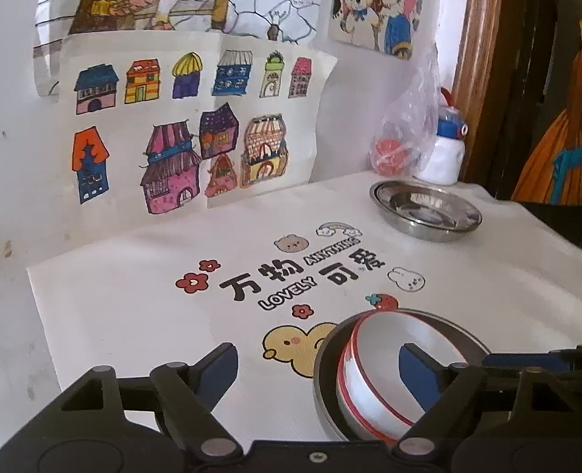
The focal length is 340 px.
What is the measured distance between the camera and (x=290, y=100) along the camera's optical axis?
46.5 cm

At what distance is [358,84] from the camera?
0.54 m

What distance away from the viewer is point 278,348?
25.2 centimetres

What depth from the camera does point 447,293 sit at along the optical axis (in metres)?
0.33

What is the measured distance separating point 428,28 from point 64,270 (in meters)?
0.78

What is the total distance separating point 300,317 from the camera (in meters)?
0.28

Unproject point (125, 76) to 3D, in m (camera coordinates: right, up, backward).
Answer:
(-0.176, 0.171, -0.297)

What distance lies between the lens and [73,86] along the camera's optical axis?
0.26 metres

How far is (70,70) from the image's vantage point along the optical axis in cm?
25.2

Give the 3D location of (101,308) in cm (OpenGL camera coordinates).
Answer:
(-17.1, -6.0, -26.4)

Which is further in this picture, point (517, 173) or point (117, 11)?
point (517, 173)

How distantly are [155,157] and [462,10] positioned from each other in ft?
2.24

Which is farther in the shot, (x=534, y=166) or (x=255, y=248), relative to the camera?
(x=534, y=166)

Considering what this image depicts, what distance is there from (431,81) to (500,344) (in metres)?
0.46

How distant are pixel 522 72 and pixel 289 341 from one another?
2.941 ft

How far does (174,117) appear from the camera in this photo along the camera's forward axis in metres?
0.36

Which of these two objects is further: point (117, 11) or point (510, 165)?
point (510, 165)

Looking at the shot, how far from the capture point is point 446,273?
36.1 centimetres

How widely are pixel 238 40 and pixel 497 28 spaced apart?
0.55 meters

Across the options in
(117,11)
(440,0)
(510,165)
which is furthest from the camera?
(510,165)

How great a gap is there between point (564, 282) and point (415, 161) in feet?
1.12

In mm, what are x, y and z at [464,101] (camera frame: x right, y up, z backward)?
(364, 301, -621)

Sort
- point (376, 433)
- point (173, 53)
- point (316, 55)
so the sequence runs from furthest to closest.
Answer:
point (316, 55)
point (173, 53)
point (376, 433)
